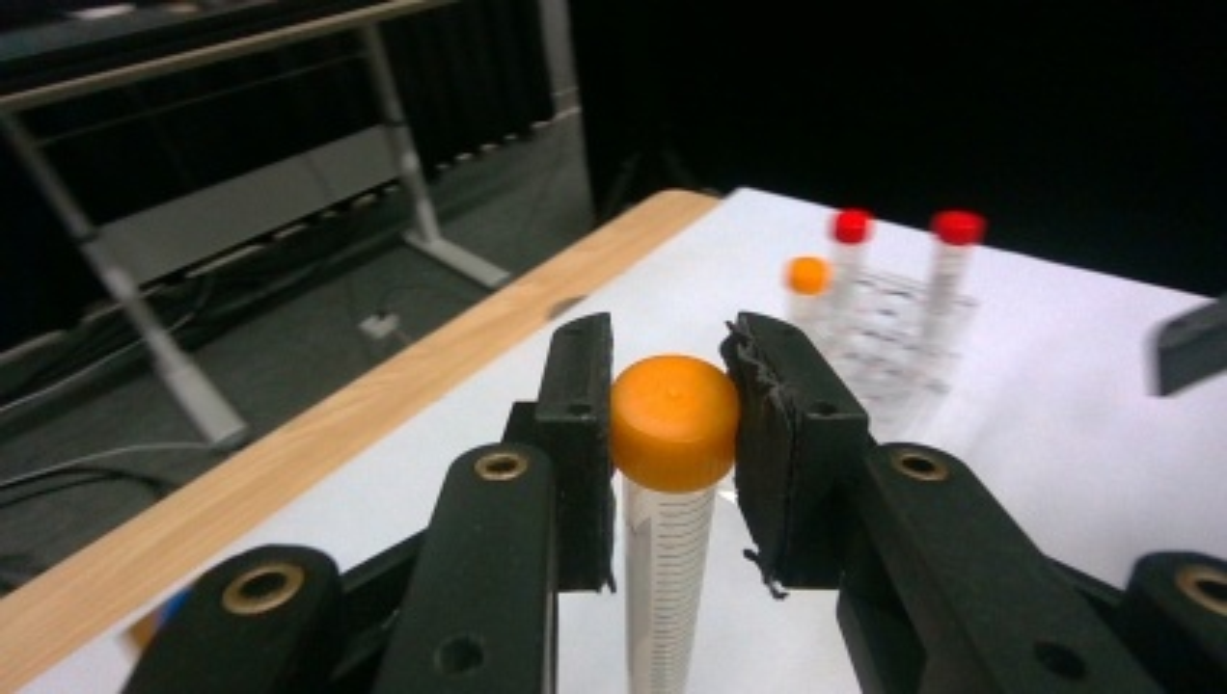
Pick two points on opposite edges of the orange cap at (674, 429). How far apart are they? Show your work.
Real size ≈ 2.0 cm
Endpoints: (674, 357), (674, 490)
Apparent size = 490 - 357 = 133 px
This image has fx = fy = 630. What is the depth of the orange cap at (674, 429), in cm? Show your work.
Depth = focal length · real size / apparent size = 630 · 2.0 / 133 = 9.5 cm
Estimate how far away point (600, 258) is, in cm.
61.4
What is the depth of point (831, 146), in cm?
112.9
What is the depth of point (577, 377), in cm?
8.4
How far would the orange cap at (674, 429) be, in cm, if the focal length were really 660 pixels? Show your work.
Depth = focal length · real size / apparent size = 660 · 2.0 / 133 = 9.9 cm
